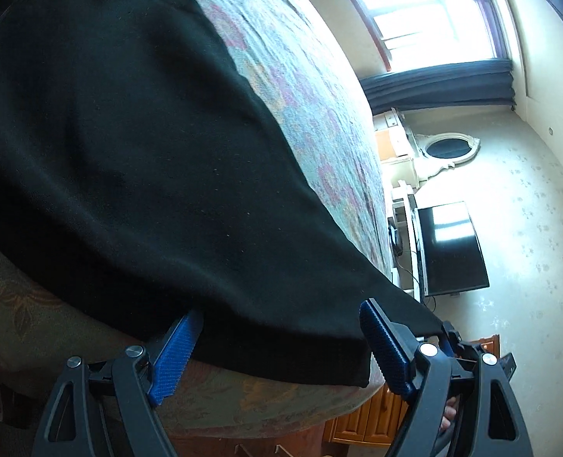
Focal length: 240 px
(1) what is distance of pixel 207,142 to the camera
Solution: 0.138 metres
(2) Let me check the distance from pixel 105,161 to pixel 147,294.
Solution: 0.067 metres
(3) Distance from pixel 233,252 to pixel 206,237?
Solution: 0.020 metres
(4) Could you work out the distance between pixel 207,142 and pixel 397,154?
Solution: 2.515 metres
